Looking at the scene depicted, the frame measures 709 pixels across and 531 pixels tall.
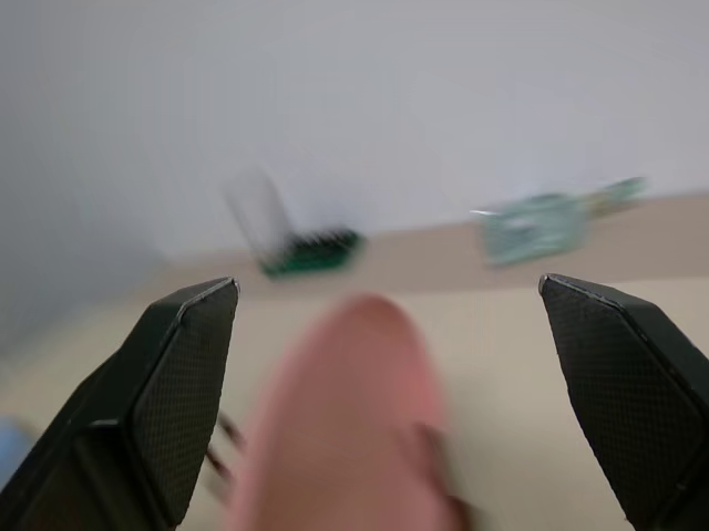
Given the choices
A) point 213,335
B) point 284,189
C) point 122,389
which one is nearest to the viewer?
point 122,389

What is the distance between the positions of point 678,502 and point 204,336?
0.077m

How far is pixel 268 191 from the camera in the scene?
31.07 inches

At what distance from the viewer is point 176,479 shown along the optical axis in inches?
2.60

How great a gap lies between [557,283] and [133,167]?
36.75 inches

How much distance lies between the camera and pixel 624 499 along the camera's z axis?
71 millimetres

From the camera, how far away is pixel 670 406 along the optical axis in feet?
0.199

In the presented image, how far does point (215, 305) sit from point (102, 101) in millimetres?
918

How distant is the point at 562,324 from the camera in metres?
0.093

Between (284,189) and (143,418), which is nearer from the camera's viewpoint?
(143,418)

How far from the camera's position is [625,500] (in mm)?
71

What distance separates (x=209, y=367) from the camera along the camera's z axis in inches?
3.20

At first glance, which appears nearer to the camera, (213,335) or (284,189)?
(213,335)

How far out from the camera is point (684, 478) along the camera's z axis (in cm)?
5.9

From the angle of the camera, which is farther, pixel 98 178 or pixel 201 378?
pixel 98 178

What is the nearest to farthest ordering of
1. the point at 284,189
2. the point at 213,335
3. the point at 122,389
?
the point at 122,389 → the point at 213,335 → the point at 284,189

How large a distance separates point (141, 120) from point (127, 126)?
0.036 metres

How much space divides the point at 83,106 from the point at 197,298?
95.8 cm

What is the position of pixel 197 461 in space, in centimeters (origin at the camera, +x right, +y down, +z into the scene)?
(-2.6, 3.4, 7.4)

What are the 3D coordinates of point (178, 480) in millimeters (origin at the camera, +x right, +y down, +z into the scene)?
(-26, 33, 67)

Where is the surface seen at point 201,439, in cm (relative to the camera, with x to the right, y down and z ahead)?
(-2.6, 3.1, 7.6)

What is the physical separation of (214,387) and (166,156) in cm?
85.2

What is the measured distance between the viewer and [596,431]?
0.079 m
